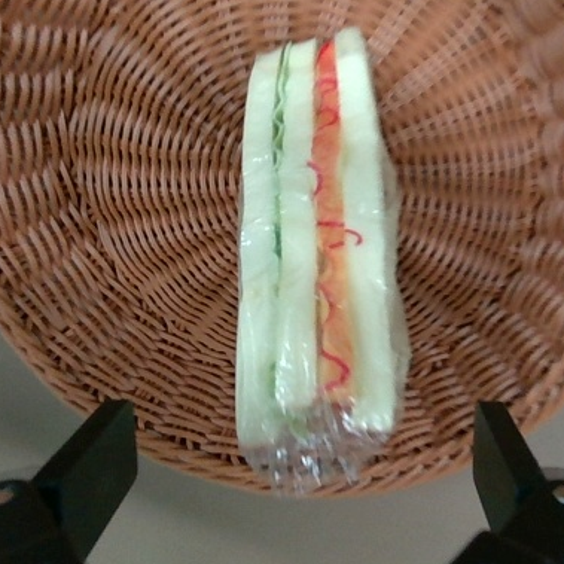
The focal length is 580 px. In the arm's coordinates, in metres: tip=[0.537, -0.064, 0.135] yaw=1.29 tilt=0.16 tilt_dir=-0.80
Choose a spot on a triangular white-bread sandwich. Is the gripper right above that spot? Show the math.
Triangular white-bread sandwich: pixel (319, 262)
Where the gripper would land: (312, 397)
Gap right in the picture ≈ 0.000 m
Gap up in the picture ≈ 0.032 m
Picture right, in the arm's axes = (cos(yaw), sin(yaw)) = (cos(1.29), sin(1.29)) = (0.277, 0.961)
Picture up, in the arm's axes = (-sin(yaw), cos(yaw)) = (-0.961, 0.277)
Move = gap right · picture right + gap up · picture up = 0.000 · (0.277, 0.961) + 0.032 · (-0.961, 0.277) = (-0.031, 0.009) m
New position = tip + move = (0.537, -0.064) + (-0.031, 0.009) = (0.506, -0.055) m
Distance to move = √((-0.031)² + 0.009²) = 0.032 m
Lined up (within 0.02 m)? 0.032 ≥ 0.02, so no
